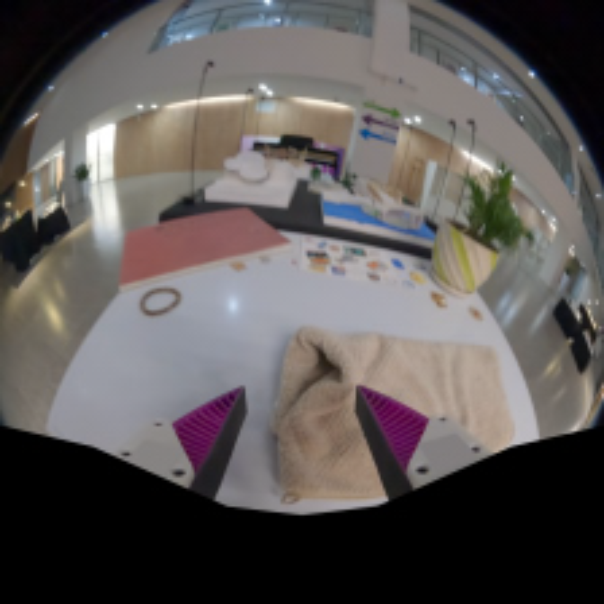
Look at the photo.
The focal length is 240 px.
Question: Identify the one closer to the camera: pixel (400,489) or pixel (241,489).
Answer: pixel (400,489)

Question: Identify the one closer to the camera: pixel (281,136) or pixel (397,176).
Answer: pixel (281,136)

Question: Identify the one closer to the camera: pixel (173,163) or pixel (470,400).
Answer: pixel (470,400)

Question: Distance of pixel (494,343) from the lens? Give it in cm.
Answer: 37.6 centimetres

